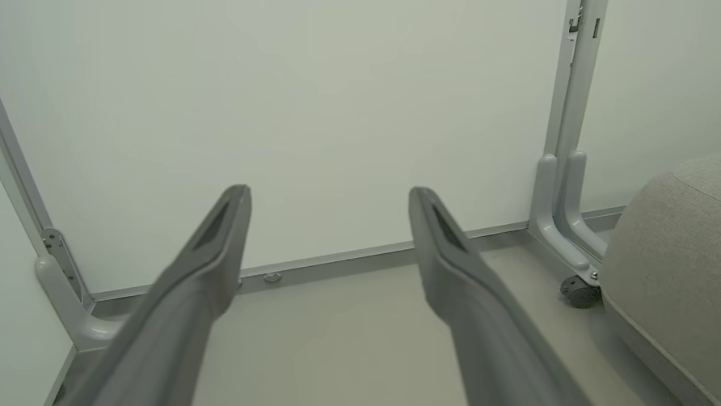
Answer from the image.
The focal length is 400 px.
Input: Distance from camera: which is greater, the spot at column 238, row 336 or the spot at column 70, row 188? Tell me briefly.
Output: That would be the spot at column 238, row 336.
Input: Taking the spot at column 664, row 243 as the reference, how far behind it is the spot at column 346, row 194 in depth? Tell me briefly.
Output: Roughly 20.9 cm.
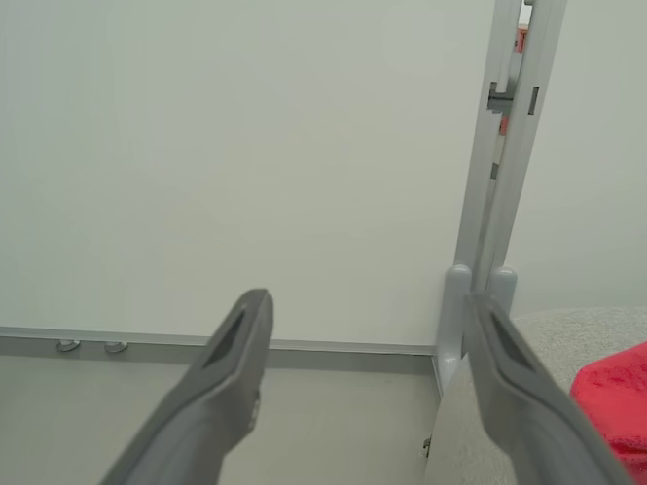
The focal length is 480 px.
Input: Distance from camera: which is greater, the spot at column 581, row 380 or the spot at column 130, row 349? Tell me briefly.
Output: That would be the spot at column 130, row 349.
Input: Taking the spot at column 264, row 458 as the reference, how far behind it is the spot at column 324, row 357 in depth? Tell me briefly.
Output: Roughly 18.8 cm.
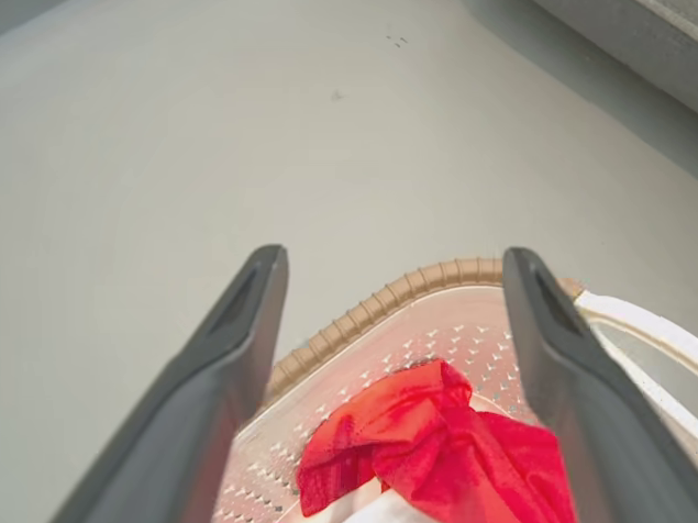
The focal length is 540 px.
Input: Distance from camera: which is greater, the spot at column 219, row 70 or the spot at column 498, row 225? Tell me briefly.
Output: That would be the spot at column 219, row 70.
